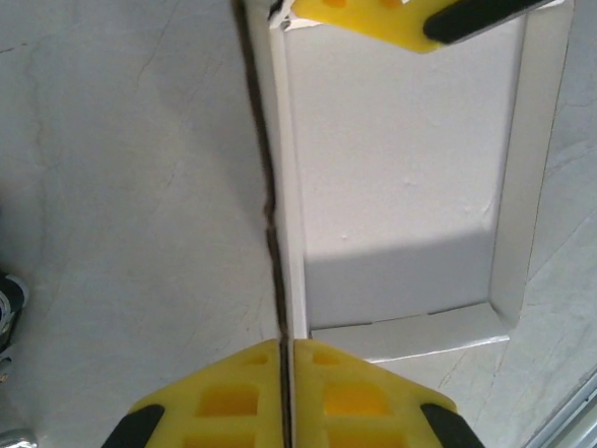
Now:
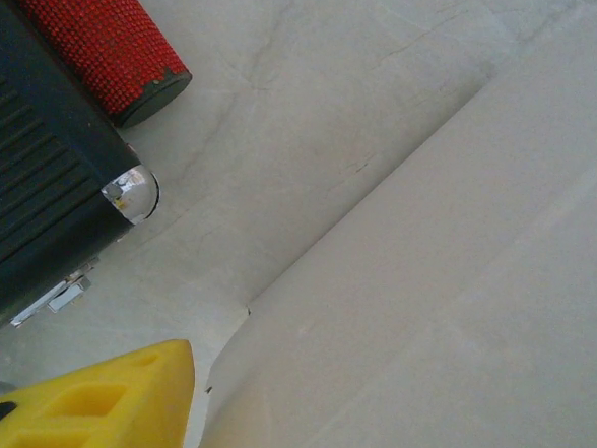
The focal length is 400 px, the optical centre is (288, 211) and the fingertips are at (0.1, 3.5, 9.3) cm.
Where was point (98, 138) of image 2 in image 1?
out of view
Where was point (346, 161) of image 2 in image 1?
[155, 181]
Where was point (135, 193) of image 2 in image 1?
out of view
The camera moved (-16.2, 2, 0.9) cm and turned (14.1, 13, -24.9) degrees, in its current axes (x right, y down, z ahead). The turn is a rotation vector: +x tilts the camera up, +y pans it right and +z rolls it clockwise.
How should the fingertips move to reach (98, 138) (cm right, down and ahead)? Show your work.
Same point in image 1: out of view, so can't triangulate
Estimated depth ≈ 12.3 cm
Right of the camera = (x − centre x) × depth ÷ focal length = (98 − 288) × 12.3 ÷ 400 = -5.8 cm
Down from the camera = (y − centre y) × depth ÷ focal length = (138 − 211) × 12.3 ÷ 400 = -2.2 cm
From the fingertips = (right, down, depth) − fingertips = (-5.8, -2.2, 12.3) − (0.1, 3.5, 9.3) = (-5.9, -5.7, 3.0) cm
Between the fingers? no
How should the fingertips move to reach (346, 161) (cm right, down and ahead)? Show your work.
Same point in image 1: (155, 181)
Lens distortion: small
With the camera's turn undone = (155, 181) rotated by (-14.1, -13, 24.9) degrees = (55, 199)
Parallax in x = 55 − 346 = -291 px
Pixels from centre = 55 − 288 = -233 px
Depth = (focal length × move right − pixels from centre × move ahead) ÷ parallax = (400 × (-16.2) − (-233) × 0.9) ÷ (-291) = (-6480 − (-209.7)) ÷ (-291) = -6270.3 ÷ (-291) = 21.5 cm
Right of the camera = (x − centre x) × depth ÷ focal length = (346 − 288) × 21.5 ÷ 400 = 3.1 cm
Down from the camera = (y − centre y) × depth ÷ focal length = (161 − 211) × 21.5 ÷ 400 = -2.7 cm
From the fingertips = (right, down, depth) − fingertips = (3.1, -2.7, 21.5) − (0.1, 3.5, 9.3) = (3.0, -6.2, 12.2) cm
Between the fingers? no
